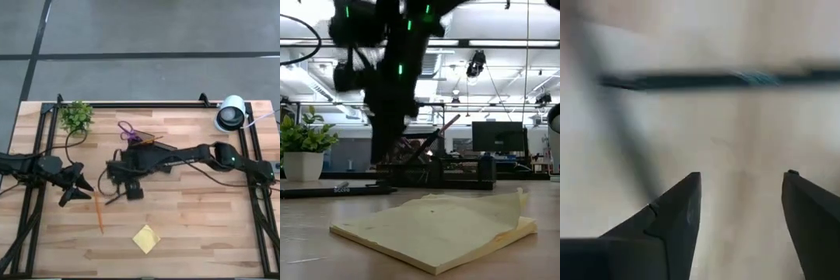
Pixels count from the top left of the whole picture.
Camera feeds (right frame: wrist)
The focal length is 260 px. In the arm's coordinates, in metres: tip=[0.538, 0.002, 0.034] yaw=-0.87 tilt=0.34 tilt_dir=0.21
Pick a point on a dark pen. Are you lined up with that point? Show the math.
Dark pen: at (731, 78)
Going straight down, the gripper lands at: (728, 170)
Offset right in the picture ≈ 0.001 m
Offset up in the picture ≈ 0.053 m
Picture right, in the arm's axes = (cos(yaw), sin(yaw)) = (cos(-0.87), sin(-0.87)) = (0.645, -0.764)
Picture up, in the arm's axes = (-sin(yaw), cos(yaw)) = (0.764, 0.645)
Move = offset right × picture right + offset up × picture up = 0.001 × (0.645, -0.764) + 0.053 × (0.764, 0.645) = (0.041, 0.033) m
Goal = tip + move = (0.538, 0.002) + (0.041, 0.033) = (0.579, 0.035) m
Length of the move = √(0.041² + 0.033²) = 0.053 m
Lined up (within 0.02 m)? 0.053 ≥ 0.02, so no
